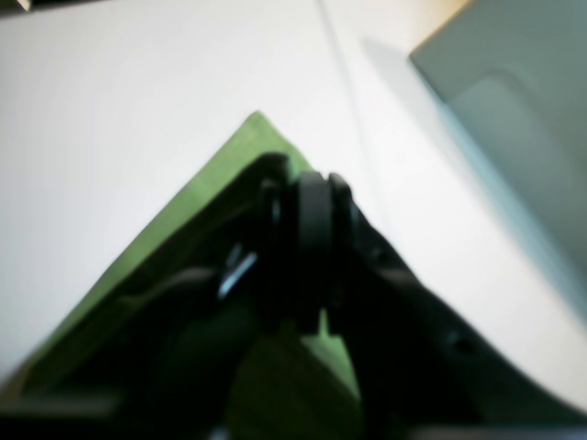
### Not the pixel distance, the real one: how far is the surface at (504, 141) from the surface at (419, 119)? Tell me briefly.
My estimate is 16.9 centimetres.

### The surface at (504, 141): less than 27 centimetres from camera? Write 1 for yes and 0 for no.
0

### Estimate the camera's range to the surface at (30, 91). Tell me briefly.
Somewhere near 28.0 centimetres.

